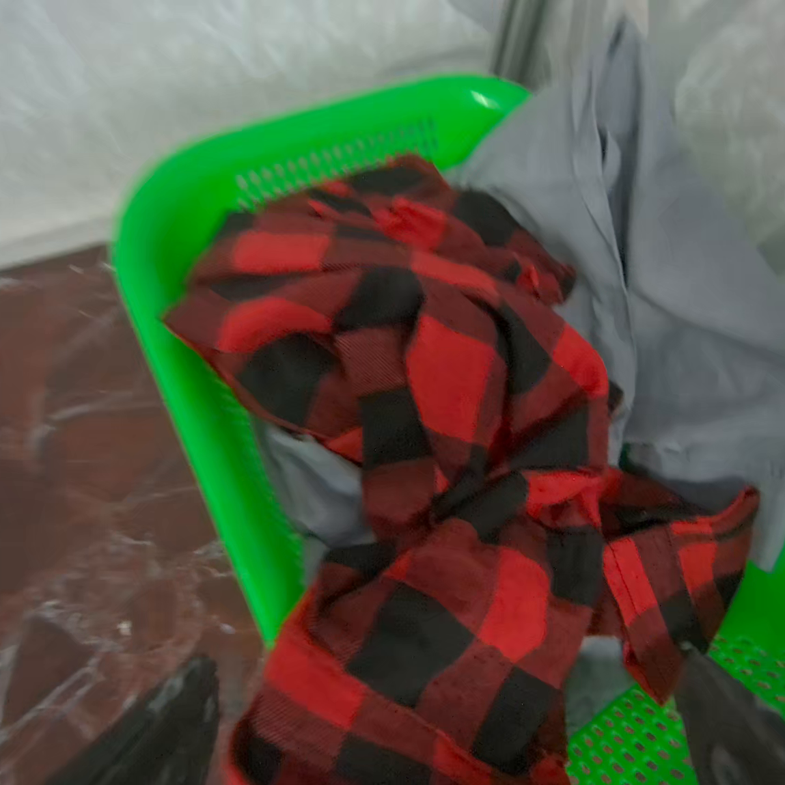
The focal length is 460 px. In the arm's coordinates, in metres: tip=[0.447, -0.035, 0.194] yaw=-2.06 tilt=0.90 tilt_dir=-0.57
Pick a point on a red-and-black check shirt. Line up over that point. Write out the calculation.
Red-and-black check shirt: at (444, 397)
Going straight down, the gripper lands at: (416, 659)
Gap right in the picture ≈ 0.009 m
Gap up in the picture ≈ 0.094 m
Picture right, in the arm's axes = (cos(yaw), sin(yaw)) = (cos(-2.06), sin(-2.06)) = (-0.470, -0.883)
Picture up, in the arm's axes = (-sin(yaw), cos(yaw)) = (0.883, -0.470)
Move = gap right × picture right + gap up × picture up = 0.009 × (-0.470, -0.883) + 0.094 × (0.883, -0.470) = (0.079, -0.052) m
New position = tip + move = (0.447, -0.035) + (0.079, -0.052) = (0.526, -0.087) m
Length of the move = √(0.079² + (-0.052)²) = 0.095 m
Lined up to begin with (within 0.02 m)? 0.095 ≥ 0.02, so no
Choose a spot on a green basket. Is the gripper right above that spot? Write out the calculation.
Green basket: at (145, 248)
Going straight down, the gripper lands at: (416, 659)
Gap right in the picture ≈ -0.134 m
Gap up in the picture ≈ 0.167 m
Picture right, in the arm's axes = (cos(yaw), sin(yaw)) = (cos(-2.06), sin(-2.06)) = (-0.470, -0.883)
Picture up, in the arm's axes = (-sin(yaw), cos(yaw)) = (0.883, -0.470)
Move = gap right × picture right + gap up × picture up = -0.134 × (-0.470, -0.883) + 0.167 × (0.883, -0.470) = (0.210, 0.040) m
New position = tip + move = (0.447, -0.035) + (0.210, 0.040) = (0.657, 0.005) m
Length of the move = √(0.210² + 0.040²) = 0.214 m
Lined up (within 0.02 m)? 0.214 ≥ 0.02, so no
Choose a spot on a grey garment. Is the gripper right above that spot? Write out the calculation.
Grey garment: at (691, 340)
Going straight down, the gripper lands at: (416, 659)
Gap right in the picture ≈ 0.148 m
Gap up in the picture ≈ 0.144 m
Picture right, in the arm's axes = (cos(yaw), sin(yaw)) = (cos(-2.06), sin(-2.06)) = (-0.470, -0.883)
Picture up, in the arm's axes = (-sin(yaw), cos(yaw)) = (0.883, -0.470)
Move = gap right × picture right + gap up × picture up = 0.148 × (-0.470, -0.883) + 0.144 × (0.883, -0.470) = (0.058, -0.198) m
New position = tip + move = (0.447, -0.035) + (0.058, -0.198) = (0.505, -0.233) m
Length of the move = √(0.058² + (-0.198)²) = 0.206 m
Lined up (within 0.02 m)? 0.206 ≥ 0.02, so no
